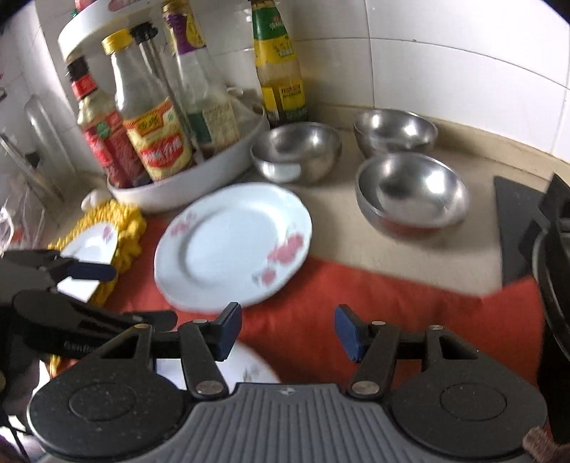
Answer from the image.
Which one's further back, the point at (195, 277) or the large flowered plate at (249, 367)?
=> the point at (195, 277)
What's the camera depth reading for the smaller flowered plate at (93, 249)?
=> 30.3 cm
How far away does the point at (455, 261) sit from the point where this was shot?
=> 21.7 cm
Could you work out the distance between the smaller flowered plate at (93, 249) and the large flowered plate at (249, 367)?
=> 28.8 cm
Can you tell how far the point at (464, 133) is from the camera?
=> 30.6 cm
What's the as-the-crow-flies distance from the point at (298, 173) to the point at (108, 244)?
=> 25.9 cm
